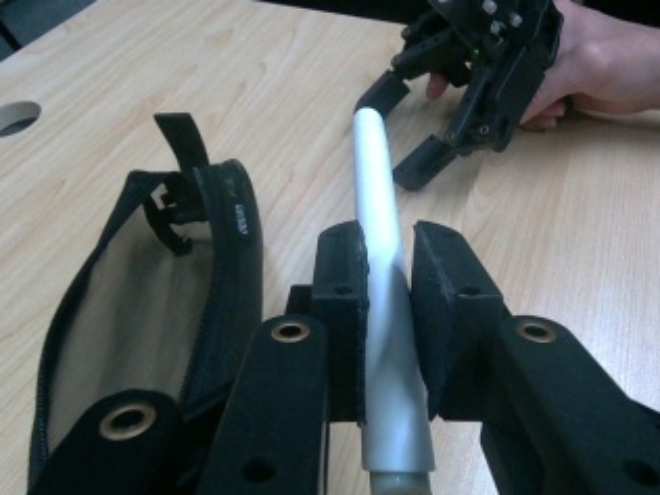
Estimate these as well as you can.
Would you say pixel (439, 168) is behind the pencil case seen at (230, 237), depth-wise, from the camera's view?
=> Yep
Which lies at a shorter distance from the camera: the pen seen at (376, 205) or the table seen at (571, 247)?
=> The pen is closest.
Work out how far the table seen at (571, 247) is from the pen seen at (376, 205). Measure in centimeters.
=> 17.3 cm or so.
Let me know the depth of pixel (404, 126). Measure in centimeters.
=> Looks like 34.6 cm.
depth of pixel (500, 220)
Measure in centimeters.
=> I'd say 28.3 cm.
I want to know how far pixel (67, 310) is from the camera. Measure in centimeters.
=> Roughly 17.6 cm from the viewpoint.
